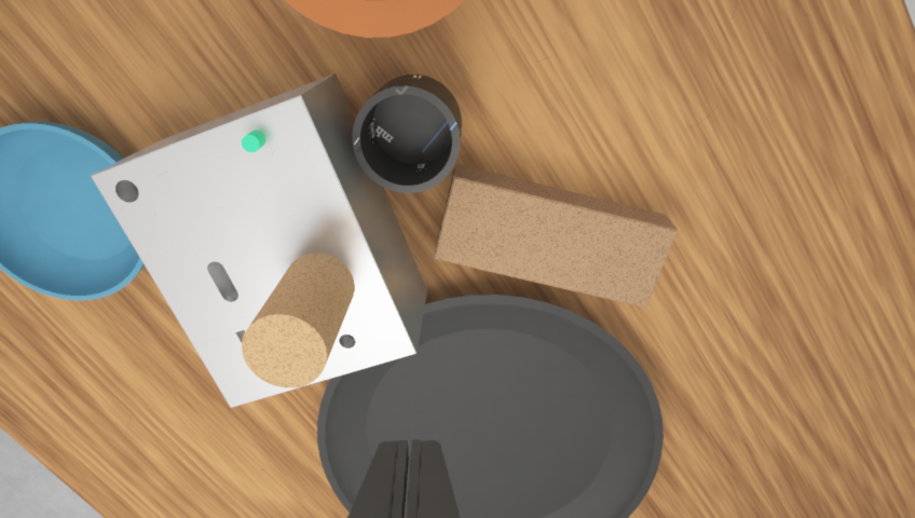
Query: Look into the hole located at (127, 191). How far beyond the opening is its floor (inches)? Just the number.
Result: 0.5
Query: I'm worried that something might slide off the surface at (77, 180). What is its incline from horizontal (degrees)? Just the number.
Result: 0
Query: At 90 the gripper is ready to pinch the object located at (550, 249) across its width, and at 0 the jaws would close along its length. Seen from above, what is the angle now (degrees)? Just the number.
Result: 14
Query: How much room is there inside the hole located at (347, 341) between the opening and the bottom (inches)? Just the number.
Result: 0.4
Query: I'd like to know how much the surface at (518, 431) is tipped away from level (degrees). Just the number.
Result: 0
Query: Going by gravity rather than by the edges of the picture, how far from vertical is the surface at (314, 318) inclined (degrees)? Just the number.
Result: 0
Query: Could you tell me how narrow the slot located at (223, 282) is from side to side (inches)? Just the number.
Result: 0.3
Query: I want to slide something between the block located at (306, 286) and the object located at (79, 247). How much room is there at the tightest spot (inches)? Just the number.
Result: 0.4
